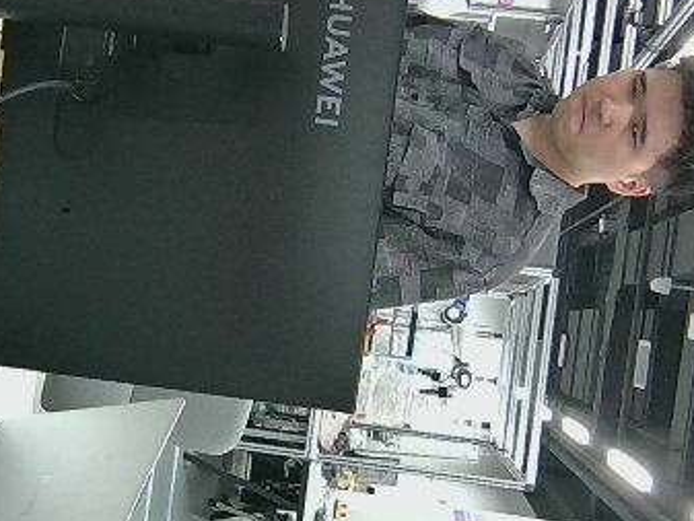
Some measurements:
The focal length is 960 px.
In this picture, how far from the camera is the surface at (474, 31), in centimetres? Answer: 134.8
Compare the surface at (462, 169) with the surface at (128, 507): which one is closer to the camera? Answer: surface at (128, 507)
Judge whether the person seen at (542, 126) lies more than 60 cm away from the camera. Answer: yes
How far would I have to move to get from the person seen at (542, 126) to the surface at (462, 169) in a straight line, in centimetres? Answer: 11.9
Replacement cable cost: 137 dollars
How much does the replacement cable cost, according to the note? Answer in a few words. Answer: 137 dollars
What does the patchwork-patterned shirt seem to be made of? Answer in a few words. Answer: Woven fabric
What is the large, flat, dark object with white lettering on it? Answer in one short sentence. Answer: It is a monitor seen from the back.
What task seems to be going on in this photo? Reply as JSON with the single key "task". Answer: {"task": "unclear; someone is behind a desk screen, possibly working at it"}
